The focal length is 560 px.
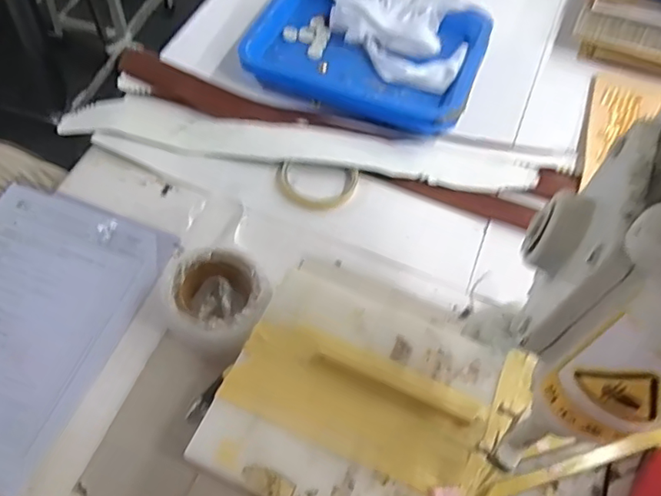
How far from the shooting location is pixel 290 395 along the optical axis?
444 mm

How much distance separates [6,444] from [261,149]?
40.9 cm

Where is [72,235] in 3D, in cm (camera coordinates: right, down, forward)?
(-27.4, -1.3, 56.2)

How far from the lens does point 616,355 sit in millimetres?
264

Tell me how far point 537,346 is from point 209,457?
25.0 centimetres

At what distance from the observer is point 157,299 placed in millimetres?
542

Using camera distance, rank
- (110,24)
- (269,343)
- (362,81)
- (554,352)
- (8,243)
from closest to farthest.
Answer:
(554,352) → (269,343) → (8,243) → (362,81) → (110,24)

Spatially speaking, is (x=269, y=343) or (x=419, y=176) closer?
(x=269, y=343)

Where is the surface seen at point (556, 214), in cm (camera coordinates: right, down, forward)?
(10.9, -1.5, 29.5)

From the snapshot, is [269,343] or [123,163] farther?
[123,163]

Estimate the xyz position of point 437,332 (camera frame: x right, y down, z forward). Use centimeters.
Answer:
(9.2, 7.6, 50.4)

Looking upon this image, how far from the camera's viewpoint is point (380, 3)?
76.5 cm

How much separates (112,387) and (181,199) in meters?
0.23

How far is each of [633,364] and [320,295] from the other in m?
0.29

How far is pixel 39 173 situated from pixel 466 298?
2.194 feet

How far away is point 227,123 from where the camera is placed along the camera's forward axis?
0.67 meters

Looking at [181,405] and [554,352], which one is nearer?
[554,352]

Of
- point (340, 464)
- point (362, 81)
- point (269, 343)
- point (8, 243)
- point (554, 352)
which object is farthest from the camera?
point (362, 81)

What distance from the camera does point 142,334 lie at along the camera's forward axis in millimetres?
521

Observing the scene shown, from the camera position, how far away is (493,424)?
1.488 feet

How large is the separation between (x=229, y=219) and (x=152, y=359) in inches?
7.00

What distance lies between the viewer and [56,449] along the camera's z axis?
1.459 feet

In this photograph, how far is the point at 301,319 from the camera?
0.48 meters
